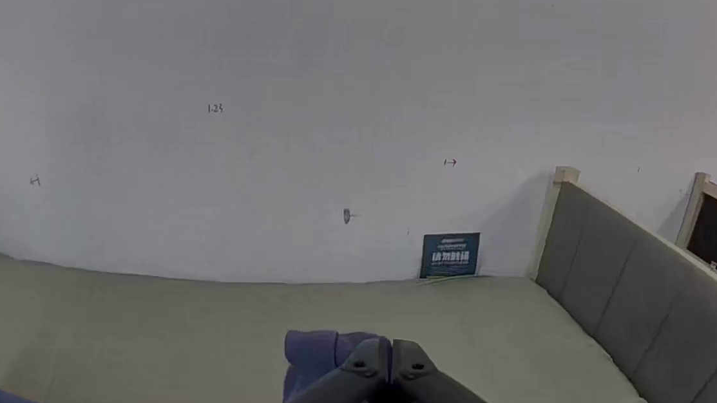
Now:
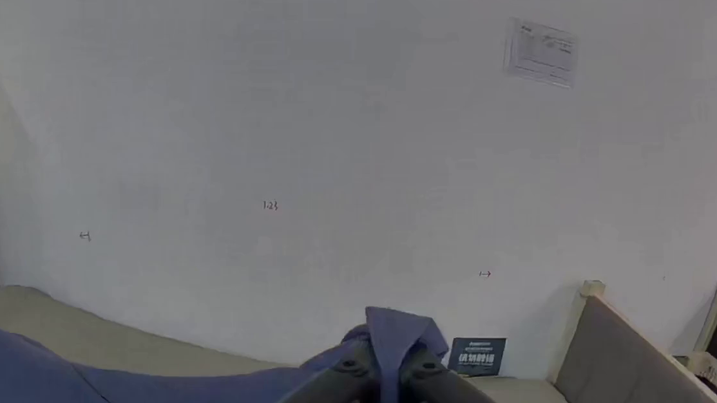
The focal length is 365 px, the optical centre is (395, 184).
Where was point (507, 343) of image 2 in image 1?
[481, 238]
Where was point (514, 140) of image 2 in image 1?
[469, 18]
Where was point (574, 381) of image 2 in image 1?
[555, 275]
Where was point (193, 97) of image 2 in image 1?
[128, 9]
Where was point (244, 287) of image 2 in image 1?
[197, 203]
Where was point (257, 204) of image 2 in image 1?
[201, 109]
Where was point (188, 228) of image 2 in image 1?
[134, 149]
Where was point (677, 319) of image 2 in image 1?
[656, 211]
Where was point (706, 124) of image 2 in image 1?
[672, 13]
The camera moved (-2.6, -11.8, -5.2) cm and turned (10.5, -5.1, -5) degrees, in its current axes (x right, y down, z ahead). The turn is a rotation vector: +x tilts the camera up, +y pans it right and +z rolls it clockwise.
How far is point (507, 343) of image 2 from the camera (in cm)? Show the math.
Match in image 1: (481, 238)
Lens distortion: too large to triangulate
Depth by eye ≈ 104.0 cm
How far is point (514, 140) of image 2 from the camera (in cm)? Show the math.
Match in image 1: (469, 18)
Lens distortion: too large to triangulate
Depth by eye ≈ 93.9 cm
